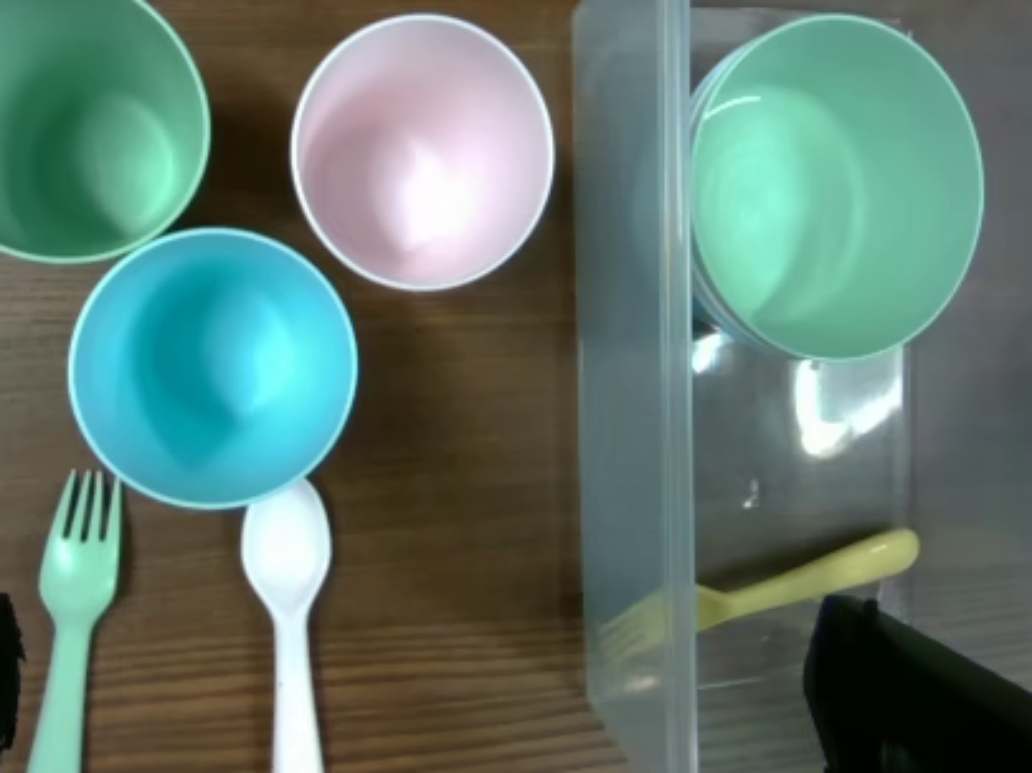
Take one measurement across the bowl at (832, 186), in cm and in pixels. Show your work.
Actual span ≈ 11.8 cm
Edges: (835, 16), (835, 361)
Span in the image = 361 - 16 = 345 px
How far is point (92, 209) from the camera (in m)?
0.29
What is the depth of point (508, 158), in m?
0.26
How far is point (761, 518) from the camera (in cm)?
35.8
